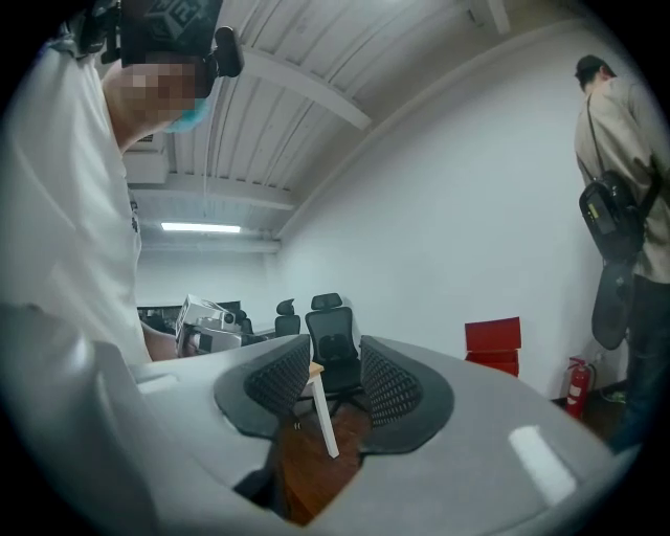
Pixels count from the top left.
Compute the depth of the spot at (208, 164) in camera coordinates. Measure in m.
1.165 m.

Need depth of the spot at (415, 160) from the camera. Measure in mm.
904 mm.

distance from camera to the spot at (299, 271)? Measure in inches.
81.2 in.

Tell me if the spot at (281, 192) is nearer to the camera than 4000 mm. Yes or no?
Yes.

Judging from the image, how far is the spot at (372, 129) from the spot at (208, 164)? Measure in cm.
156.1 cm.

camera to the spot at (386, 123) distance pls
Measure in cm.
93.6 cm.

